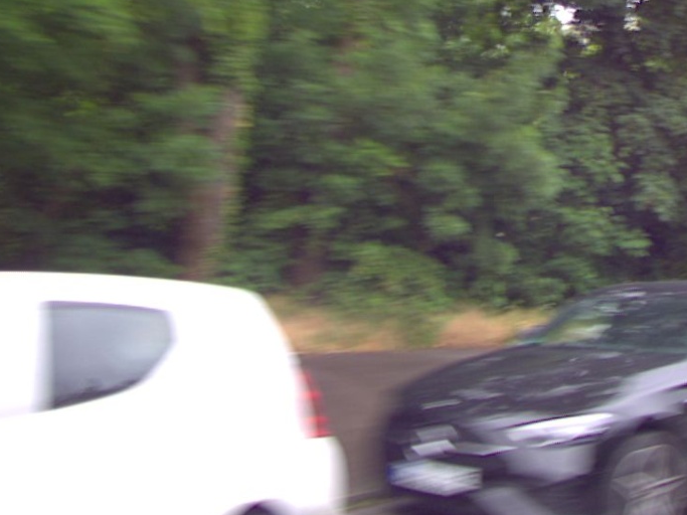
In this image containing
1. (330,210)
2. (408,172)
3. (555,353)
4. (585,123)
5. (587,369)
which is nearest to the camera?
(587,369)

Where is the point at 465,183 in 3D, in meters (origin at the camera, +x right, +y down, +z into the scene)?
(1.91, -1.11, 15.52)

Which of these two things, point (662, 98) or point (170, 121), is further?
point (662, 98)

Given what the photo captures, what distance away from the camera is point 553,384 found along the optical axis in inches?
216

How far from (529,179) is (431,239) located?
1829mm

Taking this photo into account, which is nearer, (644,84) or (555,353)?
(555,353)

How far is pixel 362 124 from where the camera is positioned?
1371 centimetres

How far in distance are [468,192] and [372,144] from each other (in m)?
2.33

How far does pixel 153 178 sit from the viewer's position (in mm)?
11293

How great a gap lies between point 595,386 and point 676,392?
23.1 inches

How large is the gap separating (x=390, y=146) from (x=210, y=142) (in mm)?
2551

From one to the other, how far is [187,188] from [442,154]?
4.66 metres

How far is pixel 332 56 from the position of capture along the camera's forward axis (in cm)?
1405

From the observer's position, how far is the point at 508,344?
22.1 ft

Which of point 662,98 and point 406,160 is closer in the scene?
point 406,160

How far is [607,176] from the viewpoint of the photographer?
18.1 metres

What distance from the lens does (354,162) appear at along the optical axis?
13.0 m

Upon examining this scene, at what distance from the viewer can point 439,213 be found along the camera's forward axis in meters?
13.3

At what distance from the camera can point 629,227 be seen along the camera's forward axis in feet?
61.3

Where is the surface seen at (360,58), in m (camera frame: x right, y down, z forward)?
(0.24, -2.48, 12.99)

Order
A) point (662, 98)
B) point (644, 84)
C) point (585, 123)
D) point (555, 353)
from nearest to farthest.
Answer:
point (555, 353) → point (585, 123) → point (662, 98) → point (644, 84)

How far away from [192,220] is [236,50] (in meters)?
2.17

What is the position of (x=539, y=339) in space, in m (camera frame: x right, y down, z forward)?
(1.43, 0.57, 7.17)
